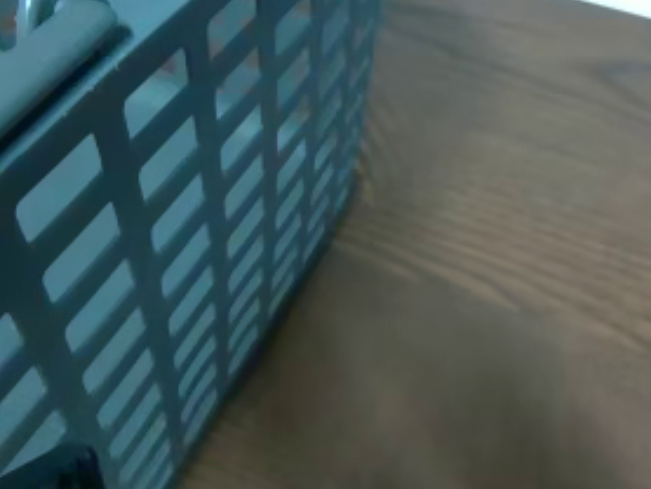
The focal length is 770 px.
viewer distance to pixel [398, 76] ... 562 mm
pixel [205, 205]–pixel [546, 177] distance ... 308 mm
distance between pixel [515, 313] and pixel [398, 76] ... 220 mm
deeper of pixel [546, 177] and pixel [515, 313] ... pixel [546, 177]
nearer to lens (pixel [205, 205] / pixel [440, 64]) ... pixel [205, 205]
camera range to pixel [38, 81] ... 132 mm
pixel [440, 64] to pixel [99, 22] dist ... 459 mm
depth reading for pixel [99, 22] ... 142 mm
